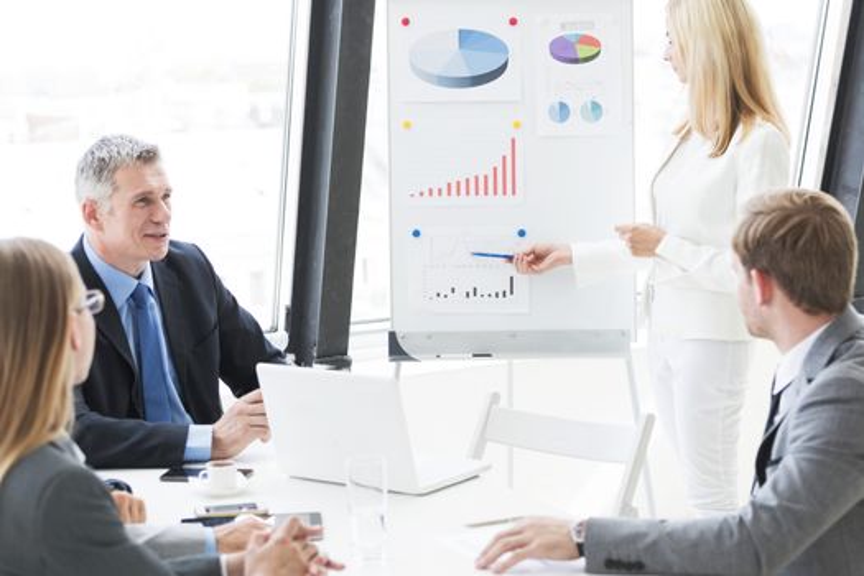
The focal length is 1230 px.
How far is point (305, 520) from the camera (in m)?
2.268
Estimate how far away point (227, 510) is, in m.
2.338
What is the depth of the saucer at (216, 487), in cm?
246.3
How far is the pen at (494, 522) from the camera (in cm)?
223.6
